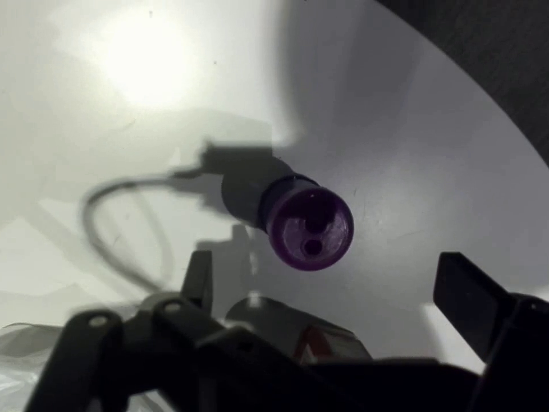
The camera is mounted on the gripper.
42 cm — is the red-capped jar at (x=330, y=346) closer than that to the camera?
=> yes
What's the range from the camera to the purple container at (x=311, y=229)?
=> approx. 22.7 cm
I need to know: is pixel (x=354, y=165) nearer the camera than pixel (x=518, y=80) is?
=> yes
